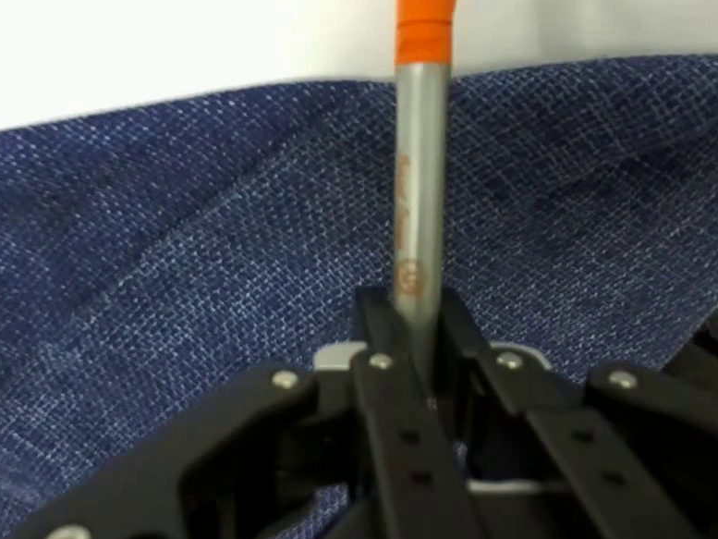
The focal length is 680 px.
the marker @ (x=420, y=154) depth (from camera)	14.9 cm
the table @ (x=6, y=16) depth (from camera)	19.8 cm
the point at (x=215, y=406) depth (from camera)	11.0 cm
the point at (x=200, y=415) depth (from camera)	10.8 cm
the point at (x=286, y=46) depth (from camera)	21.4 cm
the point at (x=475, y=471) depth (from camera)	13.6 cm
